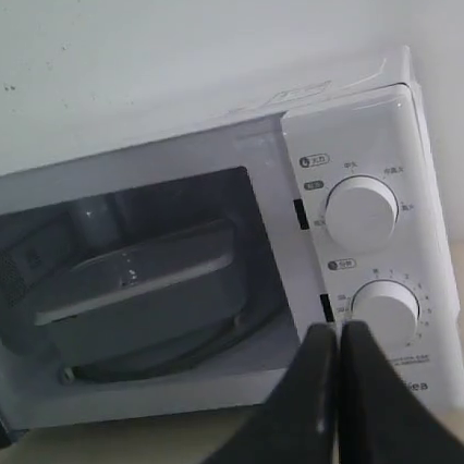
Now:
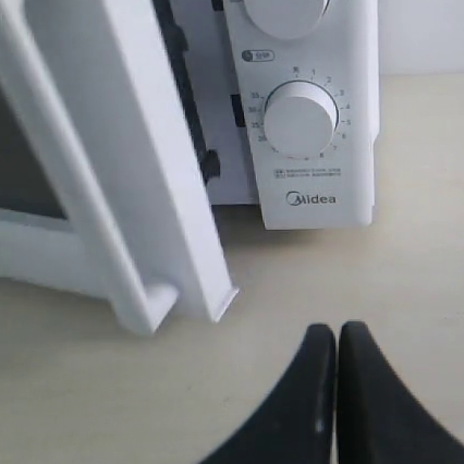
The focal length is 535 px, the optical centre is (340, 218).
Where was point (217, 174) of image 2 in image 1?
hidden
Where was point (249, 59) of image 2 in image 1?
[335, 268]
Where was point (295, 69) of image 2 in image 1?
[375, 270]
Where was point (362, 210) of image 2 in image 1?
[455, 393]
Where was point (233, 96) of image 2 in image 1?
[322, 296]
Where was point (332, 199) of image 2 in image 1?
[424, 386]
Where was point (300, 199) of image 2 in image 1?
hidden
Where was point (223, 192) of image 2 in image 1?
hidden
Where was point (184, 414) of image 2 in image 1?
out of view
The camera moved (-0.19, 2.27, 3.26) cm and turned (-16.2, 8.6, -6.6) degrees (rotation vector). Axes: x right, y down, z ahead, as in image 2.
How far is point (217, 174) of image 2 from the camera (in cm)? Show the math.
Match in image 1: hidden, so can't triangulate
Depth by eye ≈ 38.2 cm
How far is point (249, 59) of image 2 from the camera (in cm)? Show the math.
Match in image 1: (335, 268)
Lens distortion: small
With the camera's turn undone = (335, 268) rotated by (16.2, -8.6, 6.6) degrees = (256, 109)
Shift in y = 109 - 59 = 50 px
Pixels from centre = 109 - 218 = -109 px
Depth = (focal length · move down - pixels from centre · move ahead) / shift = (535 · 2.27 - (-109) · 3.26) / 50 = (1214.45 - (-355.34)) / 50 = 1569.79 / 50 = 31.4 cm
